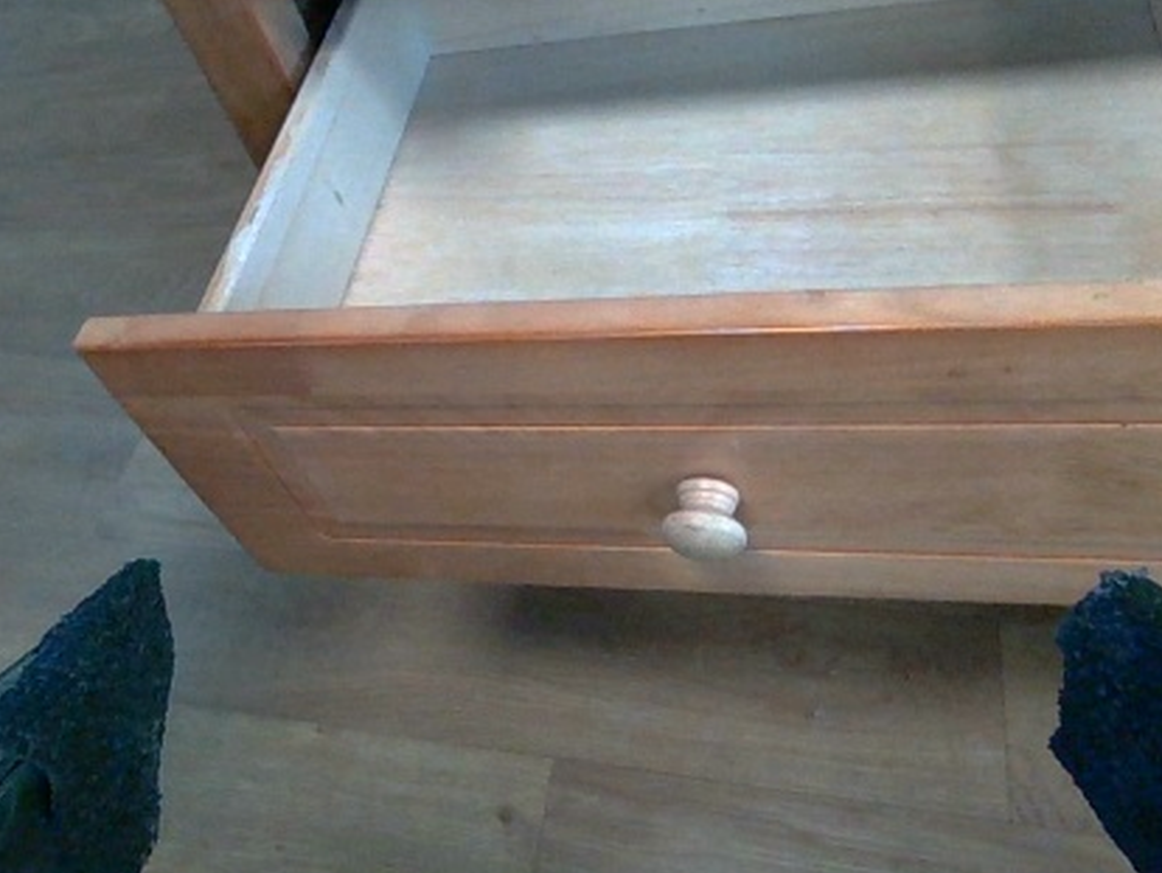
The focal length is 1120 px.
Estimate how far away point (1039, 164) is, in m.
0.420
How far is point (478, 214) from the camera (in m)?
0.479
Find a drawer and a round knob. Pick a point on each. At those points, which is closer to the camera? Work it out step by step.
Drawer: at (938, 234), depth: about 41.1 cm
Round knob: at (700, 531), depth: about 31.4 cm
Compare the depths: 31.4 < 41.1
Closer: round knob
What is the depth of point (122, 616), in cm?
8.9
